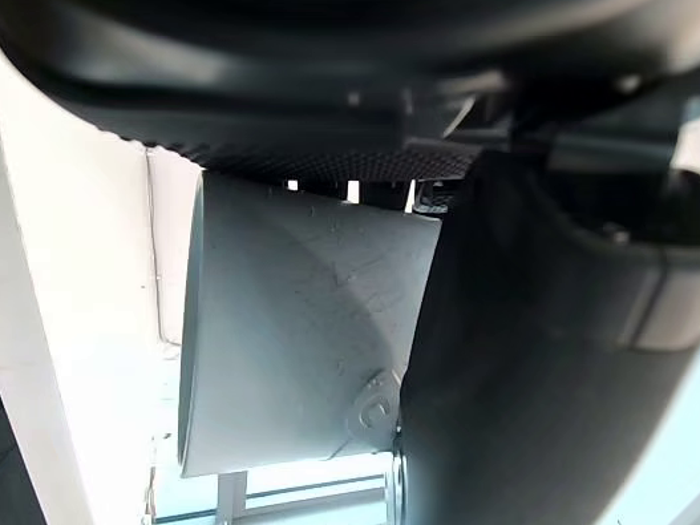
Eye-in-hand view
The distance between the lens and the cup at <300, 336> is 3.3 inches.
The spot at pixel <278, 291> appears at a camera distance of 3.2 inches.
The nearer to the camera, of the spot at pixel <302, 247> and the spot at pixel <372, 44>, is the spot at pixel <372, 44>.
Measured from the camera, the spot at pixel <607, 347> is 1.8 inches away.
